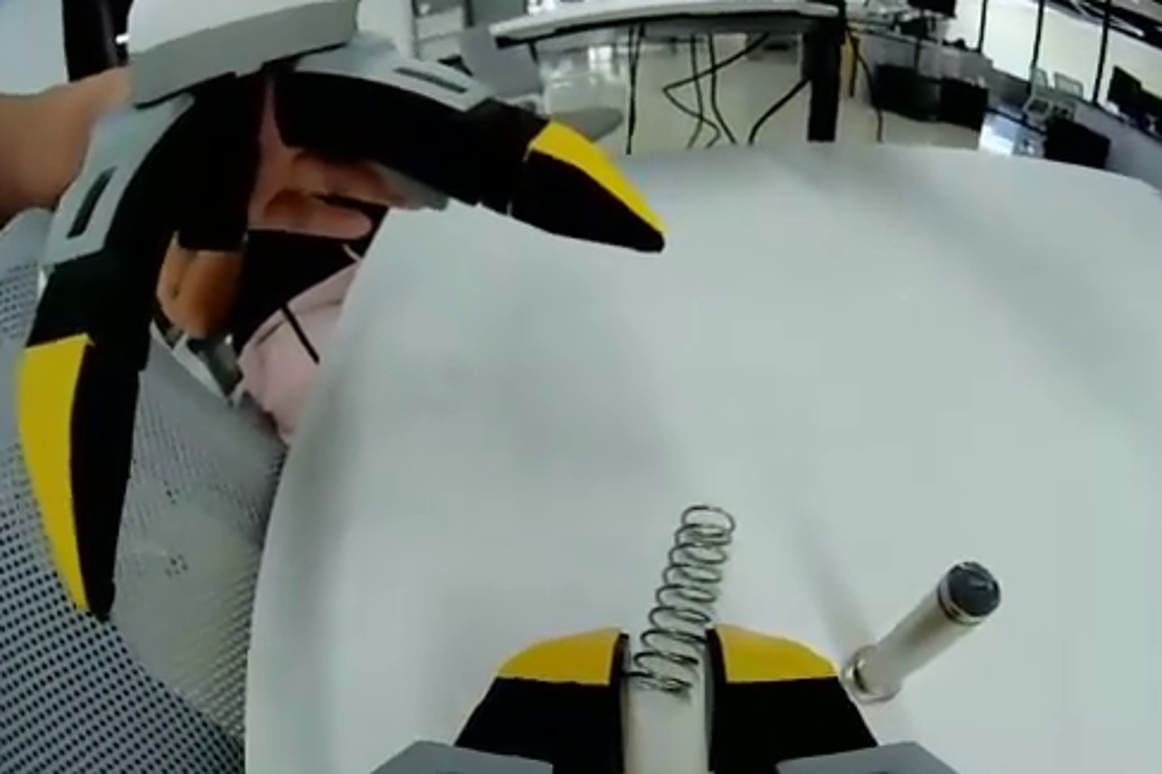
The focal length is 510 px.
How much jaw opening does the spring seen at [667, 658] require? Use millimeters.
16 millimeters
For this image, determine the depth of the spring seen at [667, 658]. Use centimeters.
11.6 centimeters
